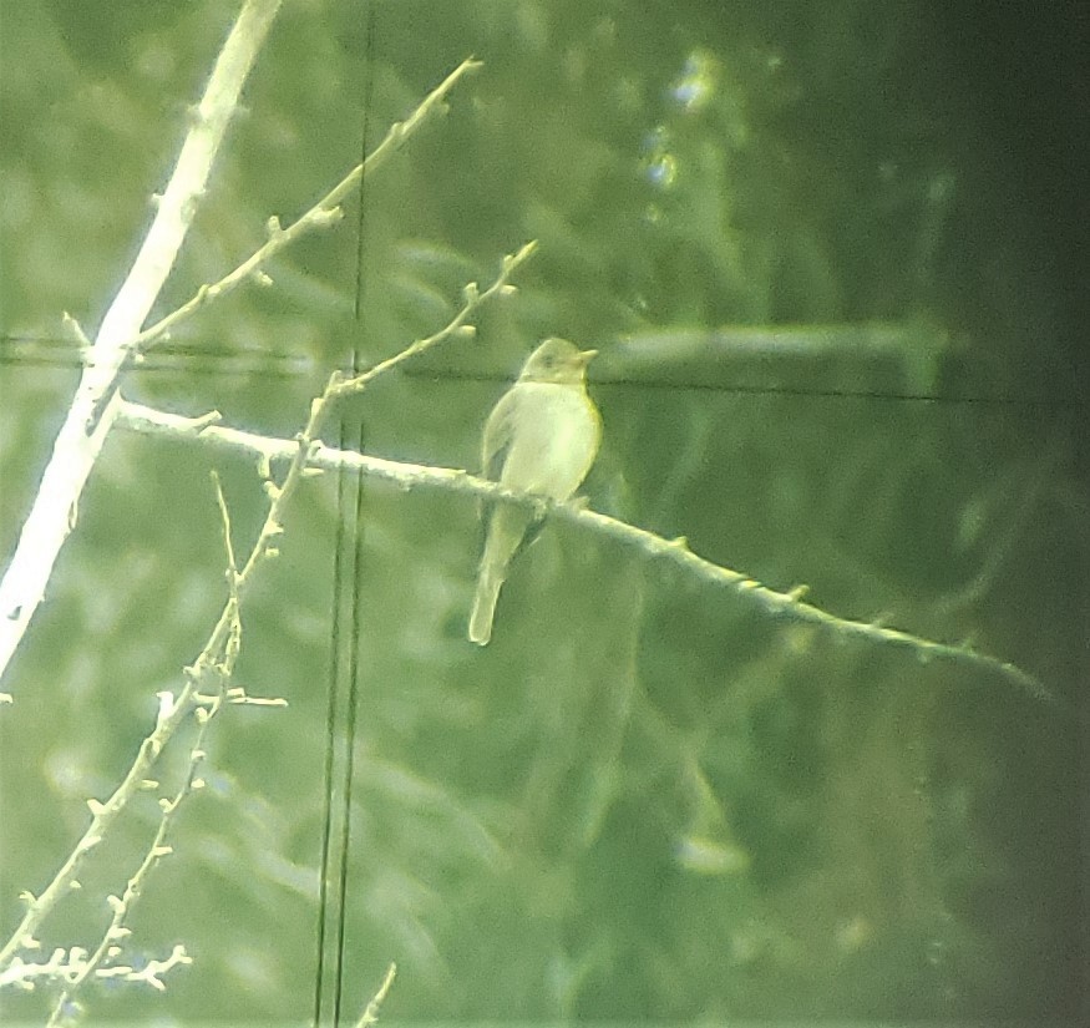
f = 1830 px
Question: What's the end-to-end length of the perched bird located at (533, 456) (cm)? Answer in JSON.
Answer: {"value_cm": 13.7}

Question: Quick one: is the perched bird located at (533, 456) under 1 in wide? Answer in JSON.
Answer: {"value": false}

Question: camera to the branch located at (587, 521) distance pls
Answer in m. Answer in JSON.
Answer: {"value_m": 0.809}

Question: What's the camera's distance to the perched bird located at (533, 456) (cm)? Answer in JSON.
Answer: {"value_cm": 80.1}

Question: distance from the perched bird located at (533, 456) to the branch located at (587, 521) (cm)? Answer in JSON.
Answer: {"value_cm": 3.8}

